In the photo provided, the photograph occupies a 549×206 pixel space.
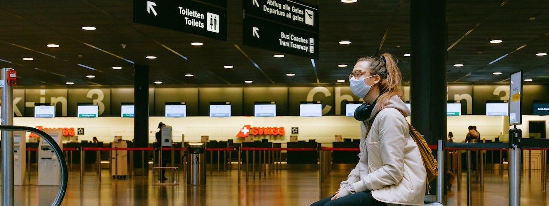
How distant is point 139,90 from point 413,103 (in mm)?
10056

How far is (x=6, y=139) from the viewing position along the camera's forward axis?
489cm

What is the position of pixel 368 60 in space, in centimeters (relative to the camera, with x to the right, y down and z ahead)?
(46, -21, 273)

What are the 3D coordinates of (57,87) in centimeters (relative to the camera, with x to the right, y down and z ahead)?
(-884, -62, 2248)

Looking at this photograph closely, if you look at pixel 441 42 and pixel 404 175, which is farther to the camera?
pixel 441 42

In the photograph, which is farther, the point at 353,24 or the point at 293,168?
the point at 293,168

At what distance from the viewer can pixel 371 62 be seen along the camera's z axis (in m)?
2.70

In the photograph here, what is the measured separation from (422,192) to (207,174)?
13246 millimetres

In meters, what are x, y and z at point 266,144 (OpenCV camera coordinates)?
(-0.28, 1.40, 18.55)

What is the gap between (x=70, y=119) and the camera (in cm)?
2273

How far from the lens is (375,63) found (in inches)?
106

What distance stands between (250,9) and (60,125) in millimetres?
18948

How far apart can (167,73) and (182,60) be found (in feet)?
10.6

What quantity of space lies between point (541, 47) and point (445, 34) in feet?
19.2

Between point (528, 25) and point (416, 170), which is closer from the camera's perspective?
point (416, 170)

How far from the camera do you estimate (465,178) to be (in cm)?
1366

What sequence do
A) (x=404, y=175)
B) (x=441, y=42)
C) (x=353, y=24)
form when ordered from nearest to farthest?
(x=404, y=175) < (x=441, y=42) < (x=353, y=24)

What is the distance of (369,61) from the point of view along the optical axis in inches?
107

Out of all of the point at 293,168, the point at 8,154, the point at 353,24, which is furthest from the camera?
the point at 293,168

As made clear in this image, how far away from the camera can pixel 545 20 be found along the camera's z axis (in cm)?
959

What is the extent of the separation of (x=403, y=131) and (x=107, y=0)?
6.62 m

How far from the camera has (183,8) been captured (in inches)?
217

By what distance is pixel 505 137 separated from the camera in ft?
67.9
